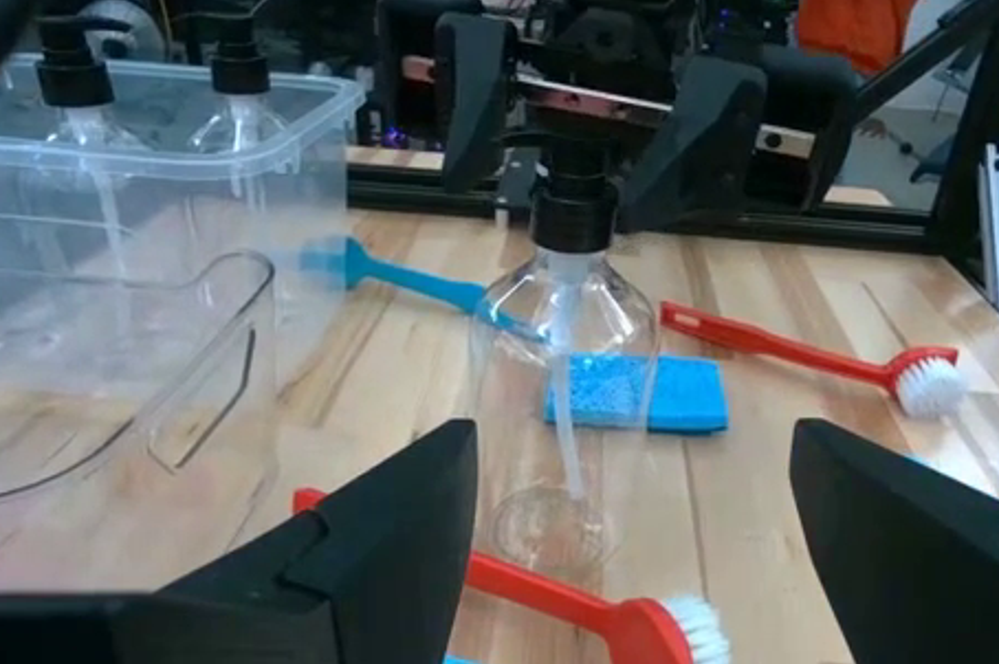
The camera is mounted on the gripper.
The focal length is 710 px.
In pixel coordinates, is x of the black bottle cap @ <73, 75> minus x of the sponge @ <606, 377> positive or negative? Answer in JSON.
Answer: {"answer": "negative"}
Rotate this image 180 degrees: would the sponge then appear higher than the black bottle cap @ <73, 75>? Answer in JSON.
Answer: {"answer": "yes"}
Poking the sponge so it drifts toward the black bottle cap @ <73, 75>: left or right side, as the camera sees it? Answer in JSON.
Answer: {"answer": "right"}
